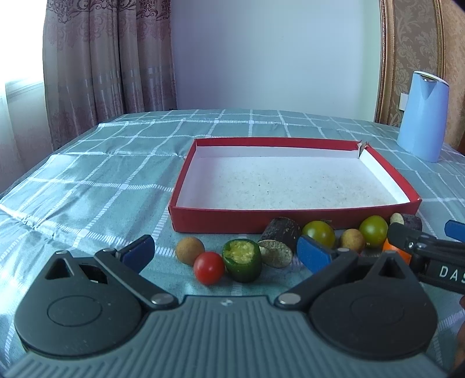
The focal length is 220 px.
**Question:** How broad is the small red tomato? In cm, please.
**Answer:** 2.5 centimeters

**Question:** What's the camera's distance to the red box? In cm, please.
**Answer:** 29.7 centimeters

